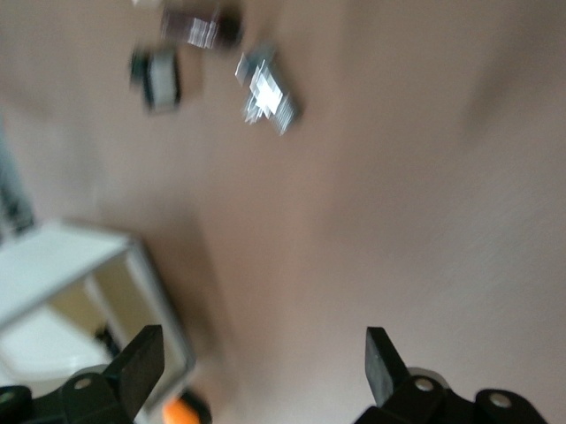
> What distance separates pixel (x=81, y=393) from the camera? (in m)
about 0.101 m
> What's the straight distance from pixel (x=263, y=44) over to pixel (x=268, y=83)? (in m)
about 0.035 m
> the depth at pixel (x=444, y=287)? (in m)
about 0.258 m
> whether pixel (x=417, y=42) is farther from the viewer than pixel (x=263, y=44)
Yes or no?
no
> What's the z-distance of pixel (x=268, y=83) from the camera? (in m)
about 0.248 m
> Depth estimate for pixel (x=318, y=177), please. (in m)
about 0.283 m
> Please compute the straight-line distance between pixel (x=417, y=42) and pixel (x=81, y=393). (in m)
about 0.228 m
